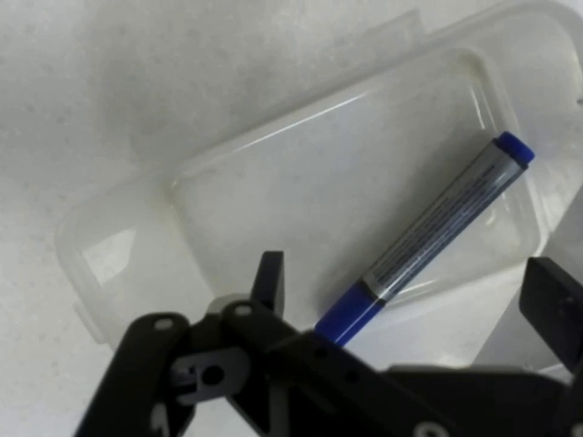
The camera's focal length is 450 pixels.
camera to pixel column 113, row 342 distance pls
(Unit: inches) Its depth is about 10.0 in.
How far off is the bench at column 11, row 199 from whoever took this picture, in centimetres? That's 23.5 cm.
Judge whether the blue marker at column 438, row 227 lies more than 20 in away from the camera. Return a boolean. false
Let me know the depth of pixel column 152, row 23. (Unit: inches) About 7.9 in from the camera.
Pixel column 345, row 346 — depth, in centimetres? Depth: 23.6 cm.
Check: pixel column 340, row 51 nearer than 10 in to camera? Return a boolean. true
